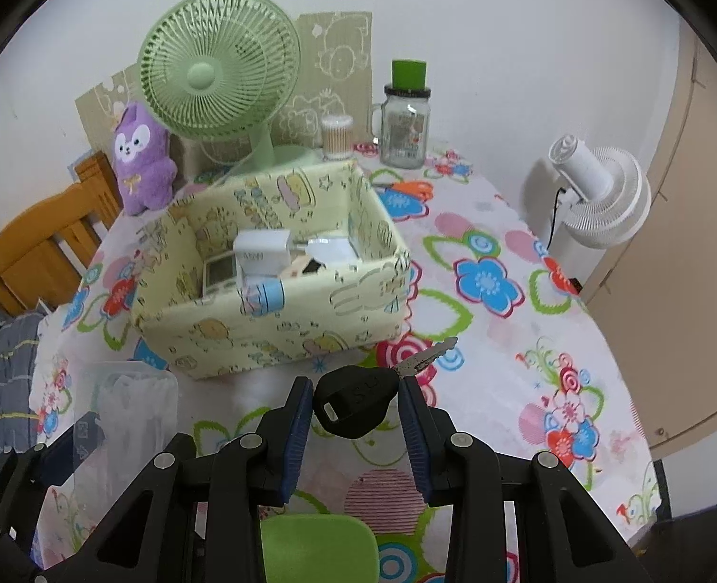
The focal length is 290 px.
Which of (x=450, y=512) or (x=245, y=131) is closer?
(x=450, y=512)

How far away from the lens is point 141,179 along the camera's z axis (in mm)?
380

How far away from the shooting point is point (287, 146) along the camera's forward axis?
493 millimetres

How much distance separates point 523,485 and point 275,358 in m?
0.201

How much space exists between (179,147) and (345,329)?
1.744ft

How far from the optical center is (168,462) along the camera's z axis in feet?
0.192

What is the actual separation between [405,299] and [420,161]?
33.2 centimetres

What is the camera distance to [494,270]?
0.308 meters

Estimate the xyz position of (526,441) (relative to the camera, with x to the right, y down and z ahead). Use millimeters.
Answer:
(139, 120, 188)

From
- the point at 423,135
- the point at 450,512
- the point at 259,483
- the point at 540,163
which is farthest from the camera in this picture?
the point at 540,163

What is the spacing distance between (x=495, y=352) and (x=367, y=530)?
7.25 inches

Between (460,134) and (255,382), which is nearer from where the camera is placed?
(255,382)

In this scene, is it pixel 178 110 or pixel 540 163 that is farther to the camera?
pixel 540 163

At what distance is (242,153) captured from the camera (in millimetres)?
507

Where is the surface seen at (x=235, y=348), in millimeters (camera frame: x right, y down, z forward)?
(-91, 41, 200)

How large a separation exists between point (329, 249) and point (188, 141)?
1.365ft

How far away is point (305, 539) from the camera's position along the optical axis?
0.144 m

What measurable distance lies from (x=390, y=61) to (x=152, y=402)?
602mm

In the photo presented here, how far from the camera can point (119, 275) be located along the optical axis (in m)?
0.327

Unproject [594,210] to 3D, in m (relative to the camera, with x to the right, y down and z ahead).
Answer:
(0.548, -0.199, 0.498)

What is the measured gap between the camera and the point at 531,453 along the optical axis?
181mm

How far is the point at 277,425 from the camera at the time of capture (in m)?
0.084

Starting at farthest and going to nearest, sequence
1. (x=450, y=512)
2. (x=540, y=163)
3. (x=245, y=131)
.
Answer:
(x=540, y=163)
(x=245, y=131)
(x=450, y=512)
